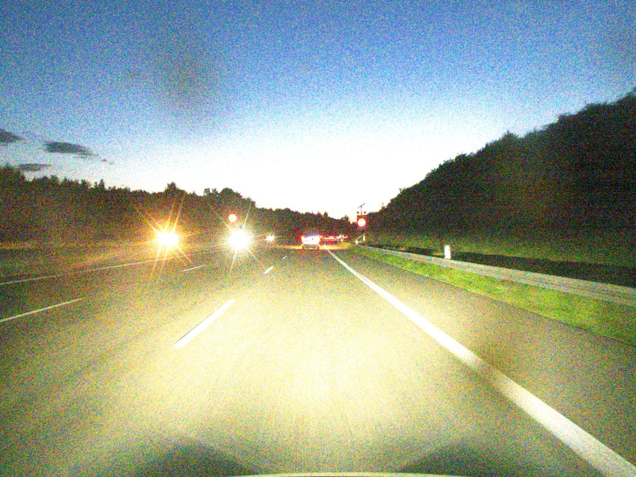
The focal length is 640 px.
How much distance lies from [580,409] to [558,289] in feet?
30.2

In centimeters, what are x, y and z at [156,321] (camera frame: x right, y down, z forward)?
(-285, 140, 1137)

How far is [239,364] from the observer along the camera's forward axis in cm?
764

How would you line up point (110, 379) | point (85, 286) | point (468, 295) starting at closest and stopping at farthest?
point (110, 379) < point (468, 295) < point (85, 286)

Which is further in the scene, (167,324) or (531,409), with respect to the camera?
(167,324)

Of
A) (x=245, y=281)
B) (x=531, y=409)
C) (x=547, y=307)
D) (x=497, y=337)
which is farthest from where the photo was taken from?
(x=245, y=281)

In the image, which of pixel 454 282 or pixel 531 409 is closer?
pixel 531 409

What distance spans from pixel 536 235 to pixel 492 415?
1016 inches

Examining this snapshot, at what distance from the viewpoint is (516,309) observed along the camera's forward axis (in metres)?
14.1

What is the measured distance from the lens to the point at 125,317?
465 inches

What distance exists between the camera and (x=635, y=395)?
6379mm

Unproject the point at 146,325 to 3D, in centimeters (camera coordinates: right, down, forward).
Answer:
(-291, 140, 1090)

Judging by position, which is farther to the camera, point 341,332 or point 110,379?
point 341,332

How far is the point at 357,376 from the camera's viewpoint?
697 centimetres

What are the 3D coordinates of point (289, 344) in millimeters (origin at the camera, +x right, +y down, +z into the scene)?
(-399, 1432, 9132)

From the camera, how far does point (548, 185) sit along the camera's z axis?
38544 millimetres

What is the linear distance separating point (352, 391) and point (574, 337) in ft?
17.3

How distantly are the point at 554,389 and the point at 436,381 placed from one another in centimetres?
119

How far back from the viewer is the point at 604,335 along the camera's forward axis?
10319 millimetres

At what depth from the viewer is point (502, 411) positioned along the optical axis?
5743 millimetres

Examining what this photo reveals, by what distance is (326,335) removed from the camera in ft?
32.7

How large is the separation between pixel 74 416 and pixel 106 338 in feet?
13.6

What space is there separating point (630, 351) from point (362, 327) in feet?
13.6
